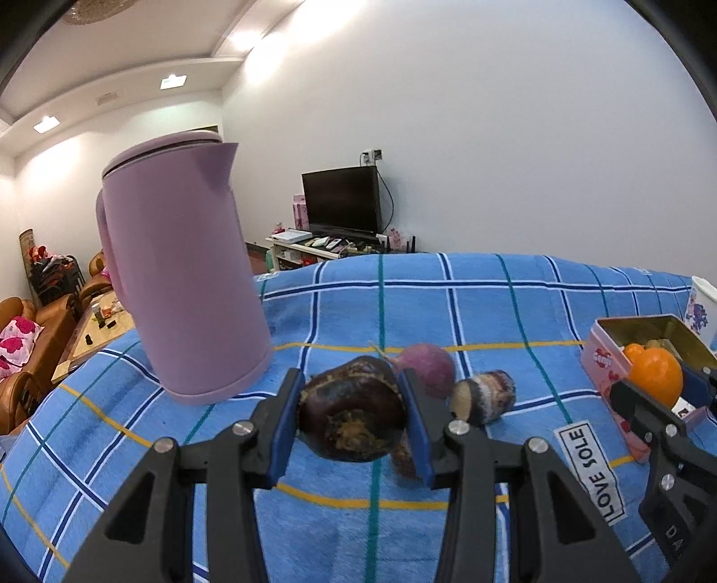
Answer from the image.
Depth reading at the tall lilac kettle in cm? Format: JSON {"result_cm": 18.2}
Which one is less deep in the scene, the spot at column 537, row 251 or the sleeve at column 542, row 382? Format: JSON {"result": null}
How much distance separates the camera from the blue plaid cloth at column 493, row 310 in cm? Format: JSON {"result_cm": 27.6}
